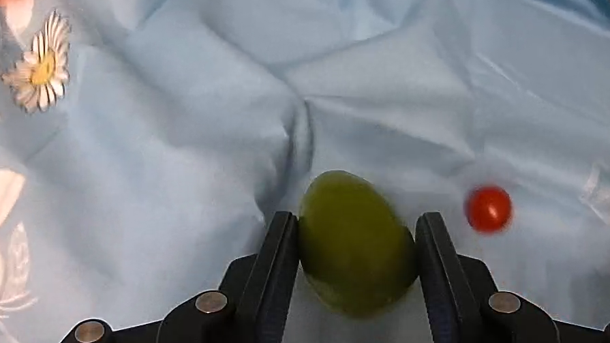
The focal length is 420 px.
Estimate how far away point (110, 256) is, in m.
0.166
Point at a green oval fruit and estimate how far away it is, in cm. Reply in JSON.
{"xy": [357, 242], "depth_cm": 10.4}
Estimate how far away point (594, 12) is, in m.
0.444
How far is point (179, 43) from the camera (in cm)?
23.7
